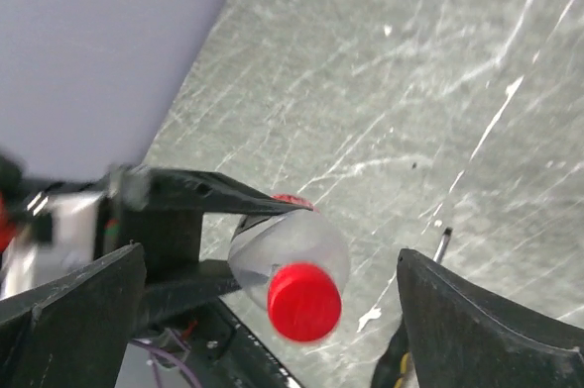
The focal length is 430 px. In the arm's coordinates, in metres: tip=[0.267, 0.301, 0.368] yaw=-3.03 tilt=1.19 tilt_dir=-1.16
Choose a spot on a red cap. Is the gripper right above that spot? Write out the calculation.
Red cap: at (303, 301)
Spot straight below the gripper: (323, 263)
Gap right in the image ≈ -0.006 m
Gap up in the image ≈ -0.015 m
Image right, in the arm's axes = (cos(yaw), sin(yaw)) = (cos(-3.03), sin(-3.03)) = (-0.994, -0.111)
Image up, in the arm's axes = (-sin(yaw), cos(yaw)) = (0.111, -0.994)
Move = gap right × image right + gap up × image up = -0.006 × (-0.994, -0.111) + (-0.015) × (0.111, -0.994) = (0.004, 0.016) m
New position = tip + move = (0.267, 0.301) + (0.004, 0.016) = (0.271, 0.317) m
Length of the move = √(0.004² + 0.016²) = 0.016 m
Lined up (within 0.02 m)? 0.016 < 0.02, so yes
